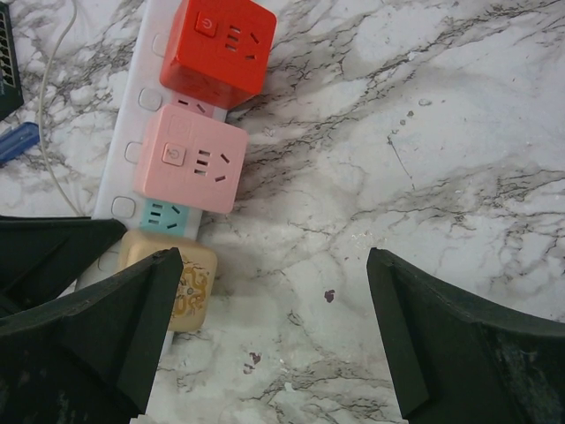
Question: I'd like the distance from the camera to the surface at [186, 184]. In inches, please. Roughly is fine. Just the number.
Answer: 9

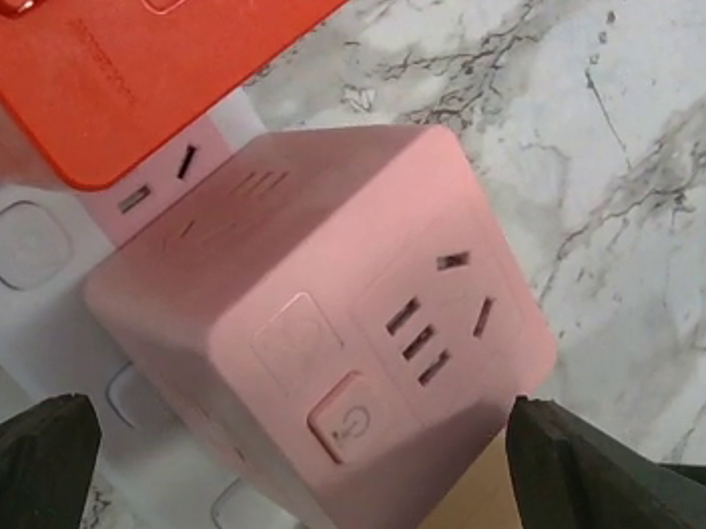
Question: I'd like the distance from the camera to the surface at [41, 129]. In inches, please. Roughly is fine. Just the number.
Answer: 4

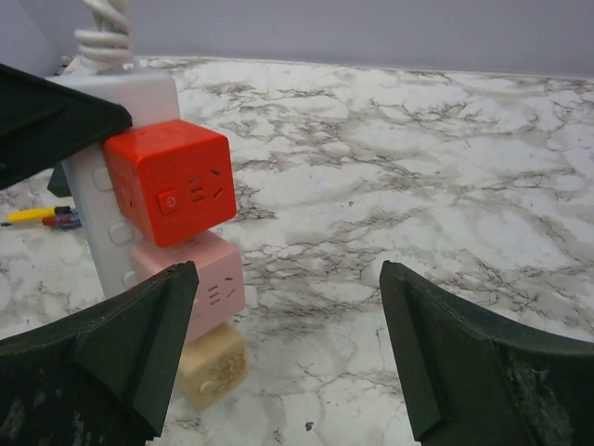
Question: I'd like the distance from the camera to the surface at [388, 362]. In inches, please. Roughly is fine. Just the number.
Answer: 16

